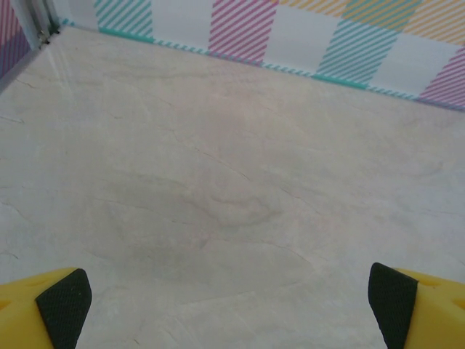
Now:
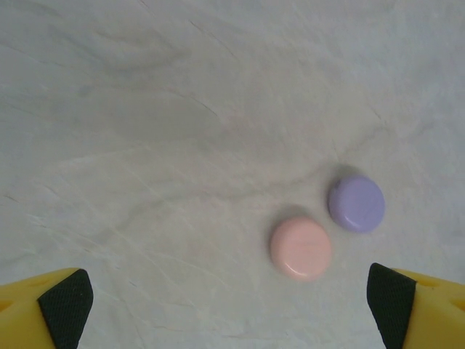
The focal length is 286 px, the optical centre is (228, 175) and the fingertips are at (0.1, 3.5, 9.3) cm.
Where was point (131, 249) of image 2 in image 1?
out of view
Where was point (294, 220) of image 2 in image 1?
out of view
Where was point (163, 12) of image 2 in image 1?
[260, 183]
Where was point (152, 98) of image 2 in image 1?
[255, 249]
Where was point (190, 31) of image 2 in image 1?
[282, 195]
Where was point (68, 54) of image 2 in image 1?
[191, 215]
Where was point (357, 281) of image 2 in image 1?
out of view
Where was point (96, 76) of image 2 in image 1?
[211, 231]
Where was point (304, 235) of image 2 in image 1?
out of view
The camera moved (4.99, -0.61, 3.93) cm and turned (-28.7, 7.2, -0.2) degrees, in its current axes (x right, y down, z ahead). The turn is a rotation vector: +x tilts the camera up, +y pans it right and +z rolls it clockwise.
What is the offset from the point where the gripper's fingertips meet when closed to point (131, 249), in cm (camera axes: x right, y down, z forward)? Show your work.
Same point in image 1: out of view, so can't triangulate
Depth by eye ≈ 20.4 cm
Right of the camera = (x - centre x) × depth / focal length = (131 - 228) × 20.4 / 286 = -6.9 cm
Down from the camera = (y - centre y) × depth / focal length = (249 - 175) × 20.4 / 286 = 5.3 cm
Offset = (right, down, depth) - fingertips = (-6.9, 5.3, 20.4) - (0.1, 3.5, 9.3) = (-7.0, 1.8, 11.1) cm
Between the fingers? no
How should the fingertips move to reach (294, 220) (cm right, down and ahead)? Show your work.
Same point in image 1: out of view, so can't triangulate
Depth by eye ≈ 22.3 cm
Right of the camera = (x - centre x) × depth / focal length = (294 - 228) × 22.3 / 286 = 5.1 cm
Down from the camera = (y - centre y) × depth / focal length = (220 - 175) × 22.3 / 286 = 3.5 cm
Offset = (right, down, depth) - fingertips = (5.1, 3.5, 22.3) - (0.1, 3.5, 9.3) = (5.0, 0.0, 13.0) cm
Between the fingers? no
